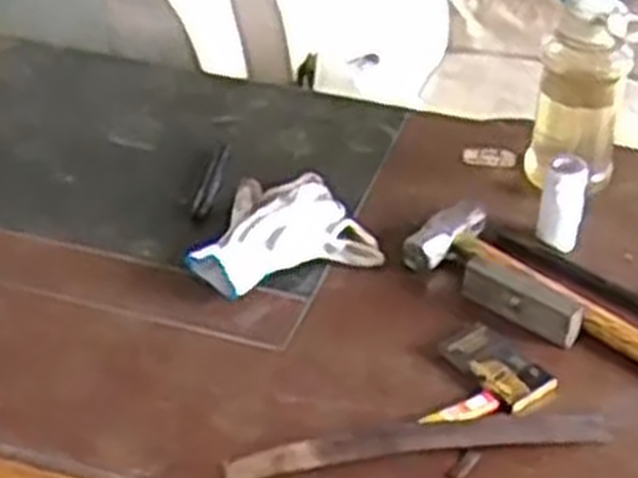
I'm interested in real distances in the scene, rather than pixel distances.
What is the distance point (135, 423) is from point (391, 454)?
8.55 inches

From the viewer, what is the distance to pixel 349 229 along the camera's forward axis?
113.5cm

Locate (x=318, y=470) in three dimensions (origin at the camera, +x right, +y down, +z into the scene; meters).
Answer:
(0.000, 0.187, 0.901)

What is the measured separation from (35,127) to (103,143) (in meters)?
0.089

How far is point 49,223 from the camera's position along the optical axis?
1.184 meters

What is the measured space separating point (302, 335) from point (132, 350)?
0.157 meters

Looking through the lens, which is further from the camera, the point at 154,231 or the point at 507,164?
the point at 507,164

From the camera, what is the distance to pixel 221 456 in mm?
928

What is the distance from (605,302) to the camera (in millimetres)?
1083

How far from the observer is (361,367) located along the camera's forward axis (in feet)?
3.307

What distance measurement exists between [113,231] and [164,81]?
31.0cm

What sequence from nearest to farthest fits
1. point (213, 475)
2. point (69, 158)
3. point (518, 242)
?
point (213, 475) → point (518, 242) → point (69, 158)

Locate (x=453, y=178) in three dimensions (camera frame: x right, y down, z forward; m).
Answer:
(0.157, -0.071, 1.286)

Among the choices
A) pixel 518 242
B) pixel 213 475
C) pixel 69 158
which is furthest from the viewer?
pixel 69 158

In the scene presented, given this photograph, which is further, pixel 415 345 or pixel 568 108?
pixel 568 108

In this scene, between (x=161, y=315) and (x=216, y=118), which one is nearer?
(x=161, y=315)

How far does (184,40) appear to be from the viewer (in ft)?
5.224

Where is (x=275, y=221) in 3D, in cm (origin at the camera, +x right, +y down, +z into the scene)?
(-4.4, -1.8, 112.7)

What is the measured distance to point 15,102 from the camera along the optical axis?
1.368 meters

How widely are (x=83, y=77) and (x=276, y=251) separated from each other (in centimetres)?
47.0

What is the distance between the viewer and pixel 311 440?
36.03 inches

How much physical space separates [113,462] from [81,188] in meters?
0.401

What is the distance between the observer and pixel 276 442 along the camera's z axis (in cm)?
94.0
